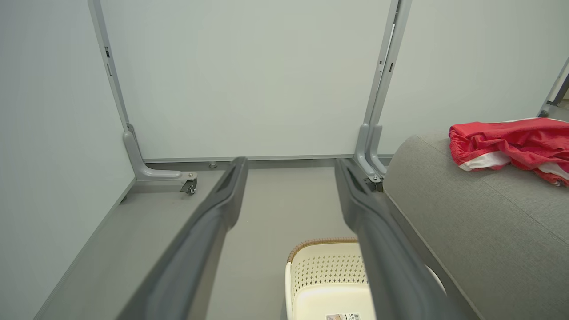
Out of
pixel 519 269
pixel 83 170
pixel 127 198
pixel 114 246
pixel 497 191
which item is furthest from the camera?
pixel 127 198

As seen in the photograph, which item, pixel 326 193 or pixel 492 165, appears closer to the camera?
pixel 492 165

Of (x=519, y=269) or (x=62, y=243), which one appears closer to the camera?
(x=519, y=269)

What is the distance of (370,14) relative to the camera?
0.761 metres

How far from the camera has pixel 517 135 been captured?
0.424m

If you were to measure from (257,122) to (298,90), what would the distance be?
206 mm

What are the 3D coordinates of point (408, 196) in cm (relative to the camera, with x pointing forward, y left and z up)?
(61.8, -35.6, -12.4)

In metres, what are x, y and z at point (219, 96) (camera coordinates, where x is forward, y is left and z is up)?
(0.811, 0.242, 0.215)

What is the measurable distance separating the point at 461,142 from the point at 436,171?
90 millimetres

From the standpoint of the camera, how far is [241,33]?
0.725 meters

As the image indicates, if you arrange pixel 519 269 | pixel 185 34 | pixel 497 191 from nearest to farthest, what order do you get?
pixel 519 269 < pixel 497 191 < pixel 185 34

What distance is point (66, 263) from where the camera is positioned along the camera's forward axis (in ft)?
1.492

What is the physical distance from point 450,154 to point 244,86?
0.680 m

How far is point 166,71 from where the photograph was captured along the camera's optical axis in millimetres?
742

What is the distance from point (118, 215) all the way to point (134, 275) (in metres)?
0.267

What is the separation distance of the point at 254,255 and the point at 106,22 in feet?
2.773

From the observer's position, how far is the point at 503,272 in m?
0.366

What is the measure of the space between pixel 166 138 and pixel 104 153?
10.28 inches

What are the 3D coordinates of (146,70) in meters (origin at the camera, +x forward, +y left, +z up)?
(0.727, 0.471, 0.283)

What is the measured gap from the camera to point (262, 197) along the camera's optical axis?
84.7 cm

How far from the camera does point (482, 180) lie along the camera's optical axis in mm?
449

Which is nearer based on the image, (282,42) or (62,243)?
(62,243)

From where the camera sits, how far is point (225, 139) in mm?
900
